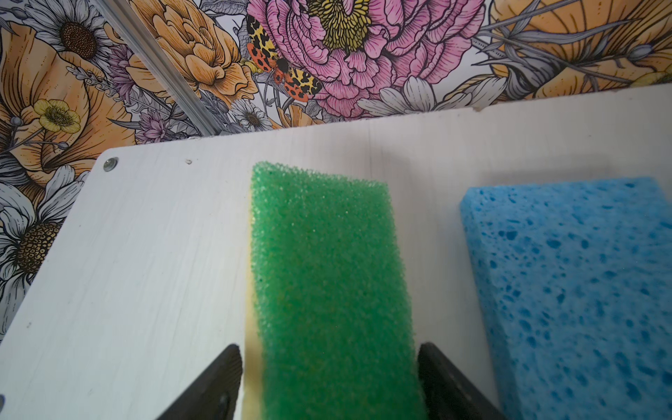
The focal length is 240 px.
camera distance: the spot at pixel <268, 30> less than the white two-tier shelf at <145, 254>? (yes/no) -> No
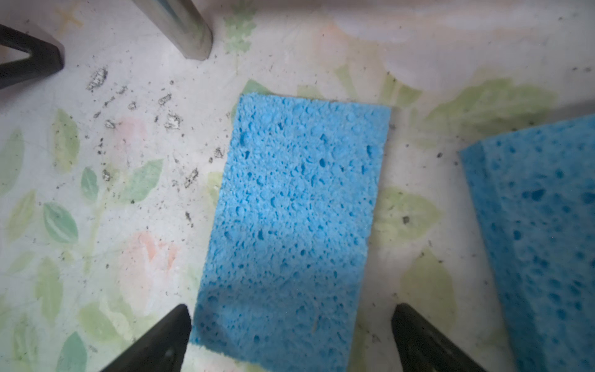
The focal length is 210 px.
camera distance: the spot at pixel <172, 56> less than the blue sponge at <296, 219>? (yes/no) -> No
